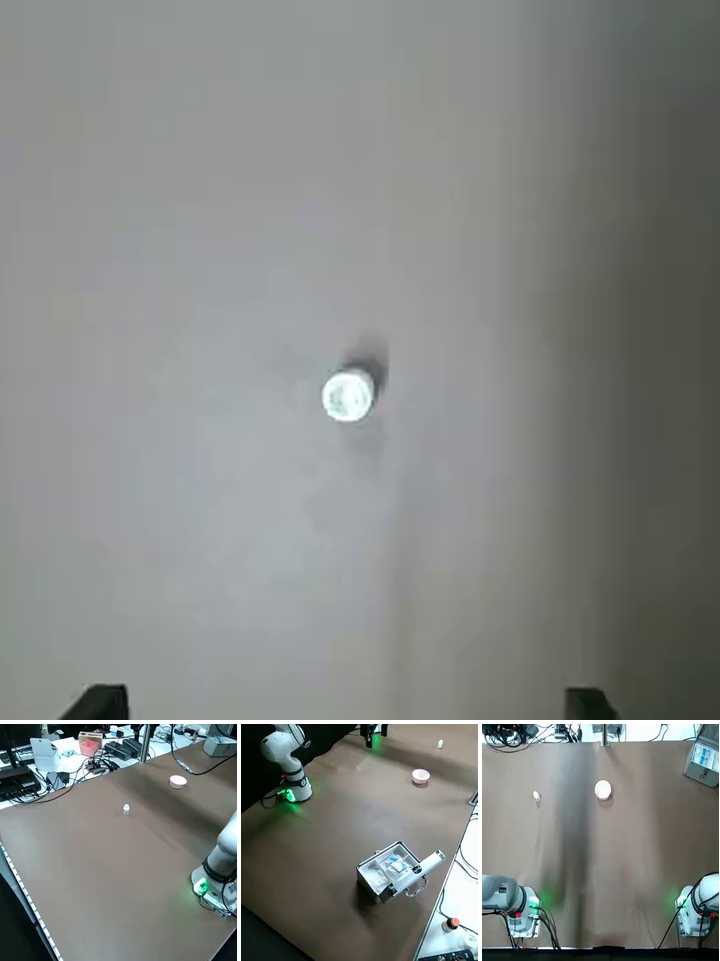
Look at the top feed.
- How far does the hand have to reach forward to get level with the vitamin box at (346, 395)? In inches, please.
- 14.3 inches.
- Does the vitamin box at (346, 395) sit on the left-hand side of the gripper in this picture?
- Yes.
